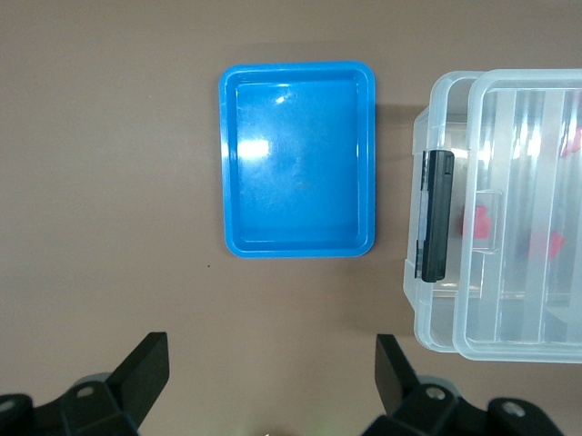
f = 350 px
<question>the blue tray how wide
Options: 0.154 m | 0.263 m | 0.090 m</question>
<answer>0.263 m</answer>
